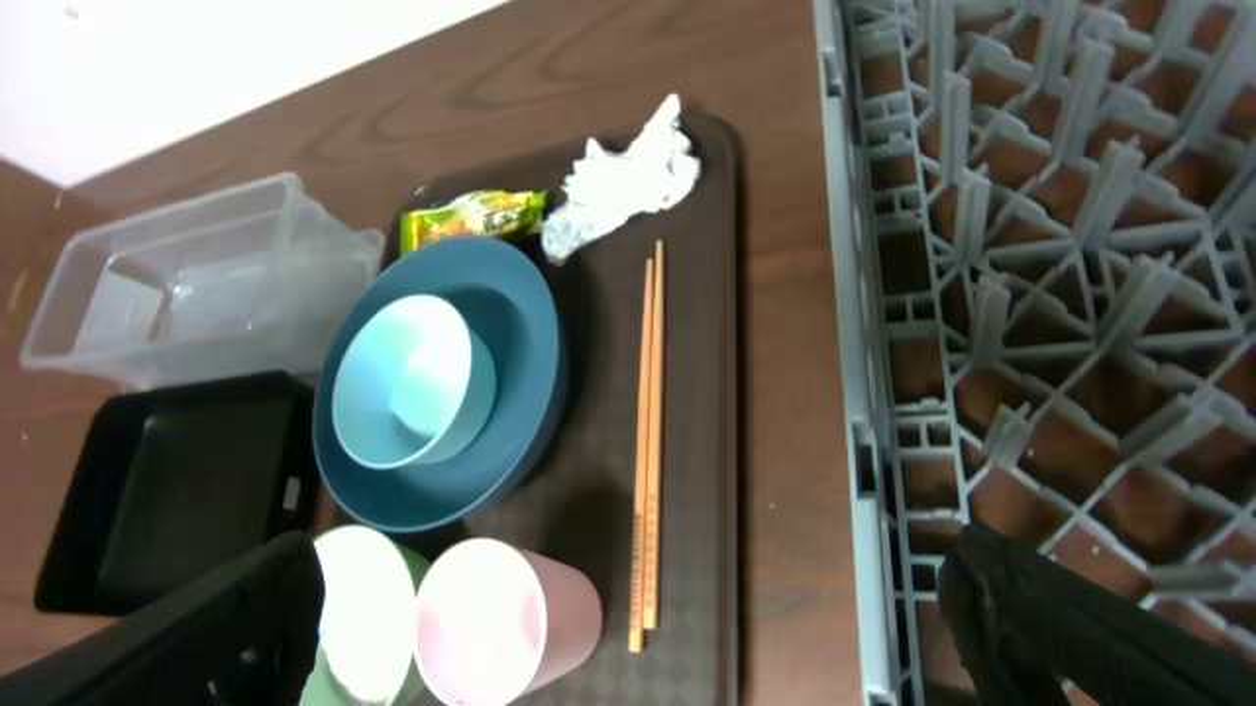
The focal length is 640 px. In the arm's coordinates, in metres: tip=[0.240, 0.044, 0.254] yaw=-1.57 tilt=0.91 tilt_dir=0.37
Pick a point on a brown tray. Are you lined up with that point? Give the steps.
Brown tray: at (564, 518)
Where the gripper would land if lowered vertically: (846, 610)
Offset right in the picture ≈ -0.161 m
Offset up in the picture ≈ 0.053 m
Picture right, in the arm's axes = (cos(yaw), sin(yaw)) = (cos(-1.57), sin(-1.57)) = (0.001, -1.000)
Picture up, in the arm's axes = (-sin(yaw), cos(yaw)) = (1.000, 0.001)
Move = offset right · picture right + offset up · picture up = -0.161 · (0.001, -1.000) + 0.053 · (1.000, 0.001) = (0.053, 0.161) m
Target = tip + move = (0.240, 0.044) + (0.053, 0.161) = (0.293, 0.205) m
Length of the move = √(0.053² + 0.161²) = 0.169 m
Lined up (within 0.02 m)? 0.169 ≥ 0.02, so no
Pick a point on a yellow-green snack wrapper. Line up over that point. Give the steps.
Yellow-green snack wrapper: at (495, 214)
Where the gripper would land if lowered vertically: (846, 610)
Offset right in the picture ≈ -0.222 m
Offset up in the picture ≈ 0.283 m
Picture right, in the arm's axes = (cos(yaw), sin(yaw)) = (cos(-1.57), sin(-1.57)) = (0.001, -1.000)
Picture up, in the arm's axes = (-sin(yaw), cos(yaw)) = (1.000, 0.001)
Move = offset right · picture right + offset up · picture up = -0.222 · (0.001, -1.000) + 0.283 · (1.000, 0.001) = (0.283, 0.222) m
Target = tip + move = (0.240, 0.044) + (0.283, 0.222) = (0.523, 0.266) m
Length of the move = √(0.283² + 0.222²) = 0.360 m
Lined up already (within 0.02 m)? 0.360 ≥ 0.02, so no
